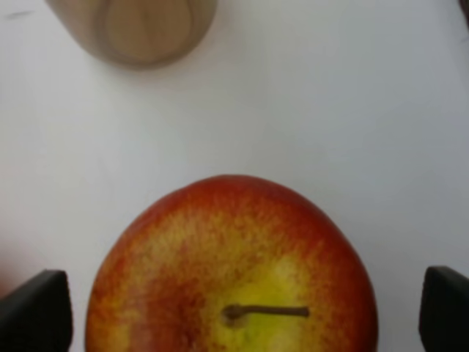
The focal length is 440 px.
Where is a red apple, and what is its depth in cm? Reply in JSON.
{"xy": [231, 272], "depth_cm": 10.4}
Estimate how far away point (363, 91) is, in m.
0.183
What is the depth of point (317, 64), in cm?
18.5
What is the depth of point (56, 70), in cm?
18.4
